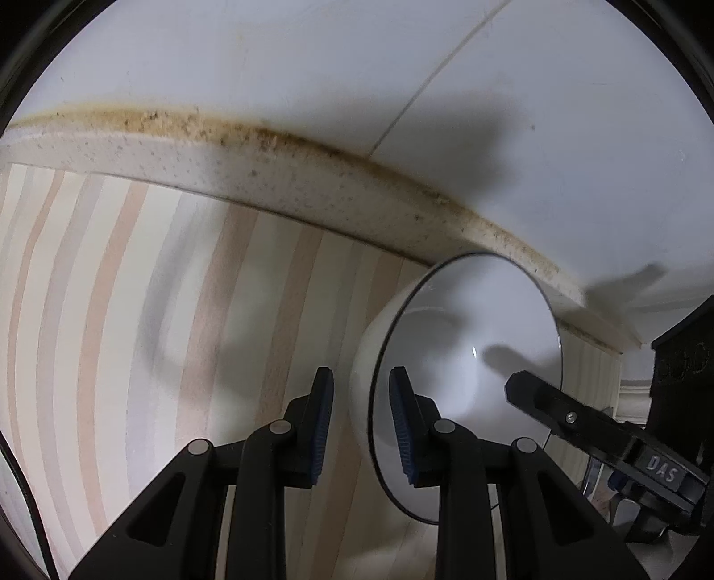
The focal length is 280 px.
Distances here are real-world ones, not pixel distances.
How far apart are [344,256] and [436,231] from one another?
48 mm

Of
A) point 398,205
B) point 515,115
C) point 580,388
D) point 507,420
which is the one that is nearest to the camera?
point 515,115

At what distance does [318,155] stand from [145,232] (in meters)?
0.090

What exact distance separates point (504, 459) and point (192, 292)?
0.446 feet

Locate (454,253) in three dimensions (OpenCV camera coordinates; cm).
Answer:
(5.4, -2.6, 14.3)

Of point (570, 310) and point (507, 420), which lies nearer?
point (507, 420)

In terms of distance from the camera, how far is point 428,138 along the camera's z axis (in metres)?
0.084

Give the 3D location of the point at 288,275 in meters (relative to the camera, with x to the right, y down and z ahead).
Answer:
(-0.033, -0.012, 0.126)

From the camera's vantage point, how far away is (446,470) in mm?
60

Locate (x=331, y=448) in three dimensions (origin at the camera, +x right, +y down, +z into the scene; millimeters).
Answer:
(-14, 76, 126)

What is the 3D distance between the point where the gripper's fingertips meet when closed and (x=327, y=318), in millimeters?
30

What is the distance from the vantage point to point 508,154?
7.9 cm

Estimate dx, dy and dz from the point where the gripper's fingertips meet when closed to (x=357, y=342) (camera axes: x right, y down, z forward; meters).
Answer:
(0.000, -0.014, 0.005)

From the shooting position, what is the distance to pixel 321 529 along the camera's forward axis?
0.381 ft

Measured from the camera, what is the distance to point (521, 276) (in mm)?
116

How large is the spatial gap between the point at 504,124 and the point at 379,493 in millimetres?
188

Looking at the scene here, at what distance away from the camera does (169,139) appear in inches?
3.03

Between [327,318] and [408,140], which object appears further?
[327,318]

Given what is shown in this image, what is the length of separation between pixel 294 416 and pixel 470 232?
4.43 inches

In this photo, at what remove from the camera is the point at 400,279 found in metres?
0.149

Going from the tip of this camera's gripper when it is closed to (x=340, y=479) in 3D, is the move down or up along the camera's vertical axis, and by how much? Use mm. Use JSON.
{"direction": "down", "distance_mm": 62}

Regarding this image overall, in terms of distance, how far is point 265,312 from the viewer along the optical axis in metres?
0.120

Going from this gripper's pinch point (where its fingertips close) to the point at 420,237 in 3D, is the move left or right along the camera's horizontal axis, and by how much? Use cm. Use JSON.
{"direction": "right", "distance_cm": 3.2}

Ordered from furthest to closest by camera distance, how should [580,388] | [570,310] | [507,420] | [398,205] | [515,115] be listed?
[580,388] > [570,310] > [507,420] > [398,205] > [515,115]

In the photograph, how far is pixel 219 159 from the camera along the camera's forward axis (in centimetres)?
9.2

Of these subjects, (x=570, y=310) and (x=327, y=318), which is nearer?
(x=327, y=318)

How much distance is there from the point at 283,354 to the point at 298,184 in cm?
7.6
